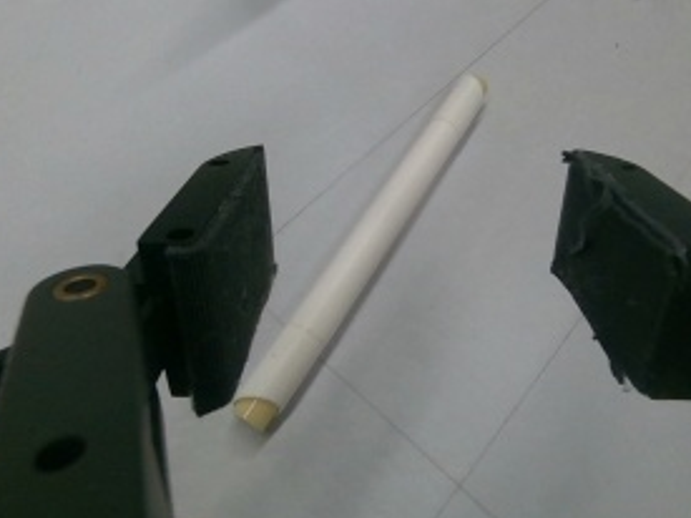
Width of the white stick-like marker seen at [275, 383] please. (Unit: cm)
1.3

Please tell me the depth of the white stick-like marker seen at [275, 383] as seen from the camera. (Unit: cm)
14.6

